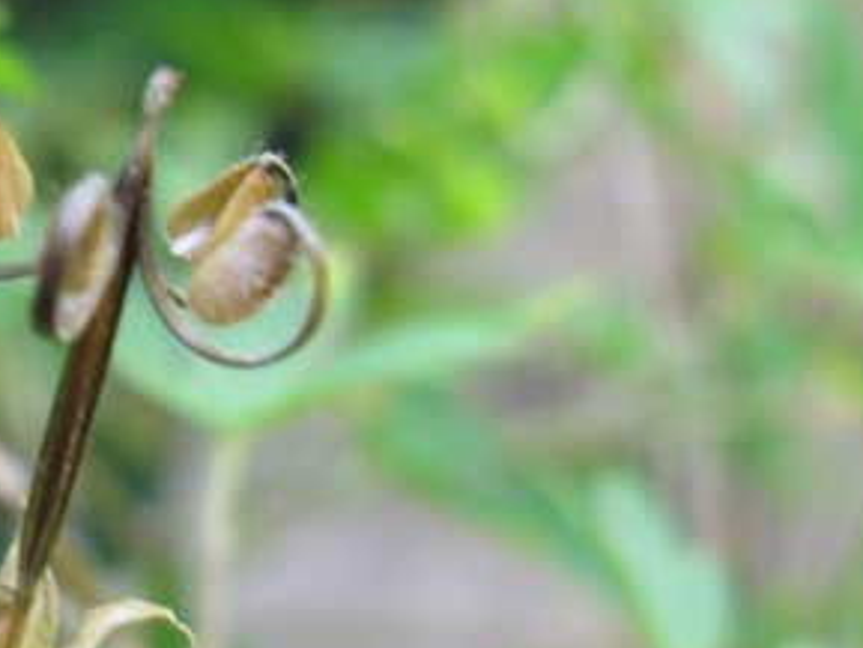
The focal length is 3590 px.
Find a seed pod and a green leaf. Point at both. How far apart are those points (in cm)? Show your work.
Seed pod: at (79, 258), depth ≈ 8.2 cm
Green leaf: at (326, 362), depth ≈ 13.3 cm
Offset across the image ≈ 0.9 cm
Depth offset = 13.3 - 8.2 = 5.1 cm
Distance = sqrt(offset across the image^2 + depth offset^2) = sqrt(0.9^2 + 5.1^2) = 5.2 cm
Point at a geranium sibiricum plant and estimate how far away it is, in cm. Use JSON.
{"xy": [76, 309], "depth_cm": 8.3}
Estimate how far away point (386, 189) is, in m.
0.162
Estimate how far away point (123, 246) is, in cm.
8.3
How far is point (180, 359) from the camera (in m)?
0.127
